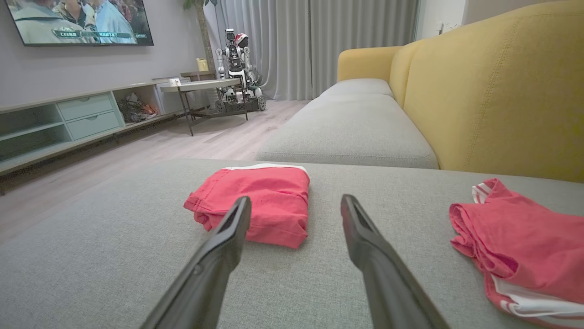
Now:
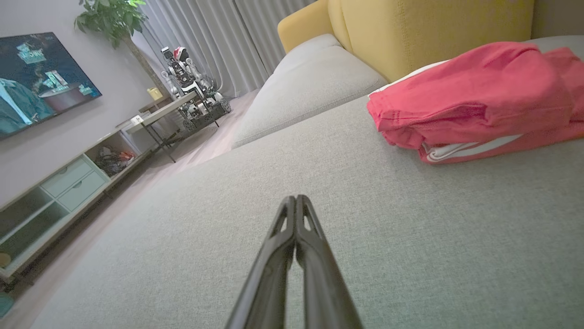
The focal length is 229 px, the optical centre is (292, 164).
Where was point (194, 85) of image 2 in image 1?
[241, 73]
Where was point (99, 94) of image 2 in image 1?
[151, 43]
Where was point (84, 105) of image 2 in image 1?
[134, 47]
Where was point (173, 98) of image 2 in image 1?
[217, 77]
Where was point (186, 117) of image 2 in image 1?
[221, 98]
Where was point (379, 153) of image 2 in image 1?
[438, 265]
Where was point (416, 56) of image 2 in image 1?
[483, 151]
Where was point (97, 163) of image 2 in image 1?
[119, 105]
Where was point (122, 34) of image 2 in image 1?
[197, 1]
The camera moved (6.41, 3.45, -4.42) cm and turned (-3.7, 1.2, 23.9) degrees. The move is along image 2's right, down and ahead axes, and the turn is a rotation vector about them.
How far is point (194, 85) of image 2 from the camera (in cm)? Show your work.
Match in image 1: (241, 73)
Lens distortion: small
Corrected for the turn = (241, 73) rotated by (3.7, -1.2, -23.9) degrees = (198, 86)
Shift in x = 198 − 194 = 4 px, too small to triangulate
Depth ≈ 288.6 cm
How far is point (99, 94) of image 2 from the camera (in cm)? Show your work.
Match in image 1: (151, 43)
Lens distortion: too large to triangulate
Depth ≈ 252.9 cm
